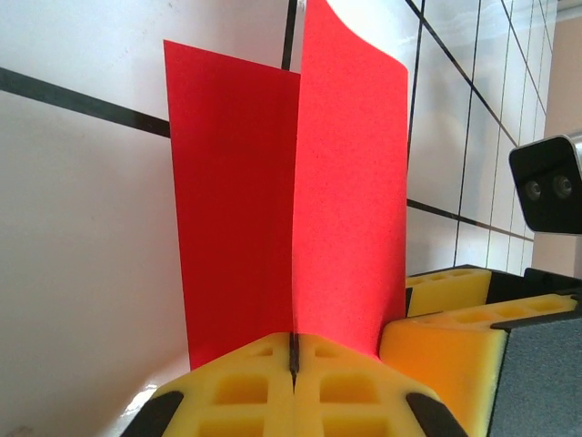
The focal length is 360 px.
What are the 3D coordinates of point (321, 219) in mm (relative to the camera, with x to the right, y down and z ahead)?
(11, 0, 118)

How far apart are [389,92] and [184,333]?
0.11m

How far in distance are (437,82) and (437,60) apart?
1.3 centimetres

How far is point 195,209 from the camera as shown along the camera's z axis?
0.315ft

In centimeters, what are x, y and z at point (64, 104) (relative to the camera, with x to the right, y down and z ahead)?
(-4.5, -2.3, 7.2)

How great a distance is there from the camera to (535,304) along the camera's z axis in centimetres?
12.3

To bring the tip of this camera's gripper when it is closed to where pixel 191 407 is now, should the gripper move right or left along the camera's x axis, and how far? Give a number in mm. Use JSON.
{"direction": "left", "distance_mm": 18}

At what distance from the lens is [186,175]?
0.307ft

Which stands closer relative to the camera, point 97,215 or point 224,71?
point 97,215

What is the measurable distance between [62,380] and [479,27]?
0.33 m

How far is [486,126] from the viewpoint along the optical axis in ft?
1.01

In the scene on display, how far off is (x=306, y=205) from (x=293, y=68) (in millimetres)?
47

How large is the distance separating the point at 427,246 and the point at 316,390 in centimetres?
17.9

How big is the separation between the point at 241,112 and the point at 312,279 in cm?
5.7

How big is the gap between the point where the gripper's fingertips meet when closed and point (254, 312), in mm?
23

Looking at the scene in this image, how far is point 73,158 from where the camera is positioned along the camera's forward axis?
7.3 cm

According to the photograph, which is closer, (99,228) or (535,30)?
(99,228)

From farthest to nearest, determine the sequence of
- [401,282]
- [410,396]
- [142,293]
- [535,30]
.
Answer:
[535,30], [401,282], [142,293], [410,396]

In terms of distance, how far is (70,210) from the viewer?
7.4 cm

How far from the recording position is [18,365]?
6.9 cm

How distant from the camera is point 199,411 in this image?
59mm

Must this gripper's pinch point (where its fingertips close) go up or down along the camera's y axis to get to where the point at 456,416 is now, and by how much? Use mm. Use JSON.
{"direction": "down", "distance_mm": 25}

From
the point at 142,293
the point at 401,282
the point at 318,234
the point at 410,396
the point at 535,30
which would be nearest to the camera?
the point at 410,396

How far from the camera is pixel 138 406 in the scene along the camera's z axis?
0.09m

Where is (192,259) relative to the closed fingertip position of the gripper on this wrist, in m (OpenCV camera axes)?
(-0.027, -0.024, 0.003)

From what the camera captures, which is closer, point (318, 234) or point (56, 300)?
point (56, 300)

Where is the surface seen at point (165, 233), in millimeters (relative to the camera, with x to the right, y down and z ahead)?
(-31, 3, 90)
